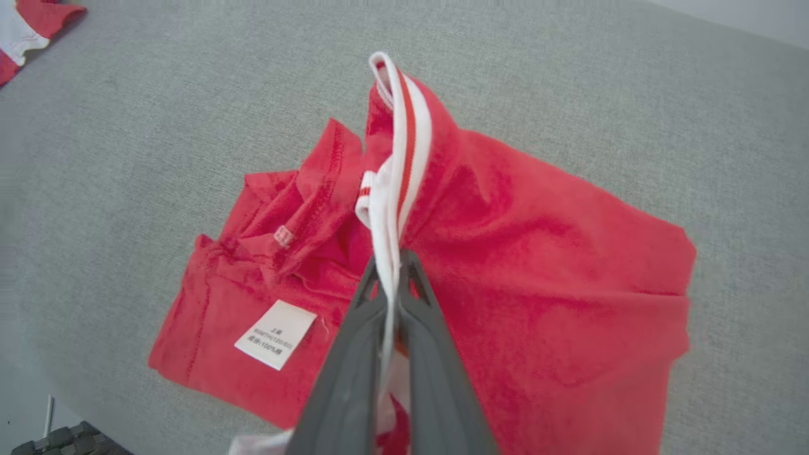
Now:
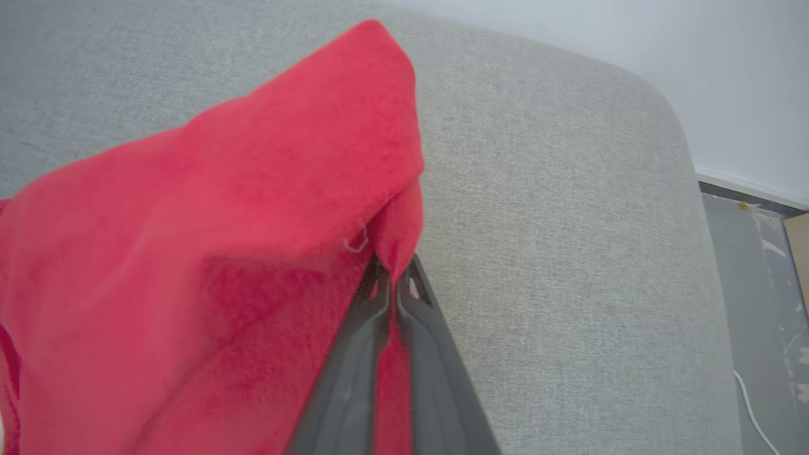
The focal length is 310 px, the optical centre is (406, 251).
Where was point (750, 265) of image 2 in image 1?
out of view
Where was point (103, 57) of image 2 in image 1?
[452, 28]
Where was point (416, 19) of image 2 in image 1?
[704, 18]
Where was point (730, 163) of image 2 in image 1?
out of view
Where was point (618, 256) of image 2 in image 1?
out of view
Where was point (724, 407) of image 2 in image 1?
out of view
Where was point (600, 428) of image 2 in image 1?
out of view
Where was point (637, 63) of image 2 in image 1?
out of view
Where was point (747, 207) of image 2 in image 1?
out of view
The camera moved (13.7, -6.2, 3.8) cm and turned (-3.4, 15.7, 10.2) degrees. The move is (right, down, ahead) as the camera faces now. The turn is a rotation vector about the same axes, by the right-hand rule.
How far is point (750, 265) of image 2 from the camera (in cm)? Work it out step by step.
In image 1: out of view, so can't triangulate
Depth by eye ≈ 68.0 cm
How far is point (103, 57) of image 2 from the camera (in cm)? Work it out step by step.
In image 1: (452, 28)
Lens distortion: too large to triangulate
Depth by eye ≈ 19.0 cm
